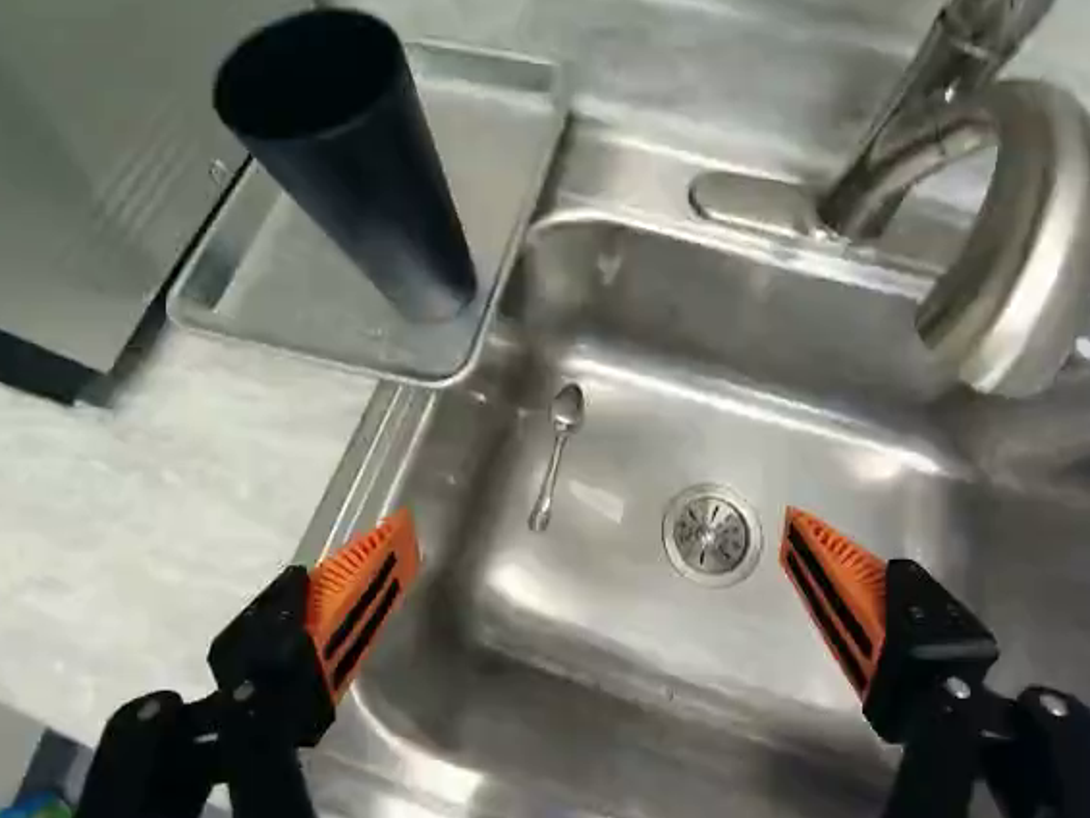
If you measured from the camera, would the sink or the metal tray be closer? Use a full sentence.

Measured from the camera, the closer of the sink and the metal tray is the metal tray.

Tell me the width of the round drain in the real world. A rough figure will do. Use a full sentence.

Side to side, the width of the round drain is about 11 cm.

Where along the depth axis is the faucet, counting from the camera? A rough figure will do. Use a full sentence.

The estimated depth of the faucet from the camera is 15 cm.

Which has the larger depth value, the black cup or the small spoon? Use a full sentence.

Ranking the black cup and the small spoon by depth, the farther comes out as the small spoon.

